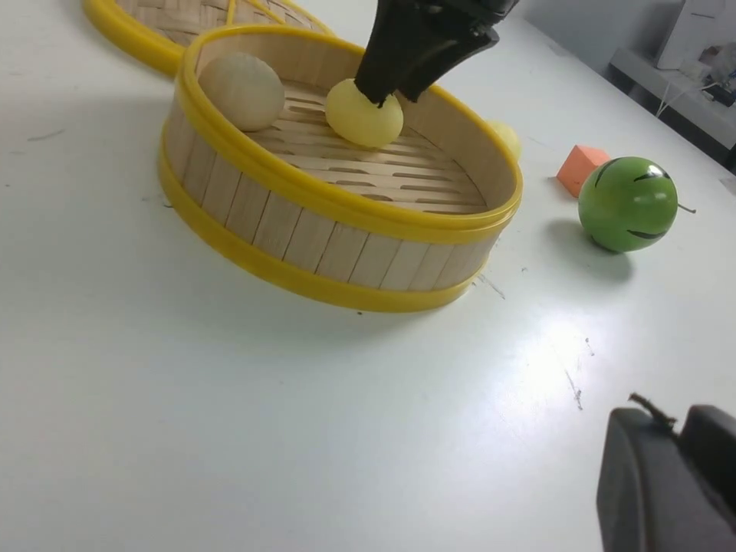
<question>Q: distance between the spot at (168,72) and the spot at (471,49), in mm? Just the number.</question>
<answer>225</answer>
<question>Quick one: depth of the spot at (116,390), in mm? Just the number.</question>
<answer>288</answer>
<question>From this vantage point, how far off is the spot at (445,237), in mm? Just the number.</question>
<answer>377</answer>
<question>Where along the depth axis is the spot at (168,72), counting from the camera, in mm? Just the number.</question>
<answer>505</answer>
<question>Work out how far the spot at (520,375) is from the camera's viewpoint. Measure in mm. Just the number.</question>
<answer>402</answer>
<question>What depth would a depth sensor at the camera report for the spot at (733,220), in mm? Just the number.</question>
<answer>782</answer>
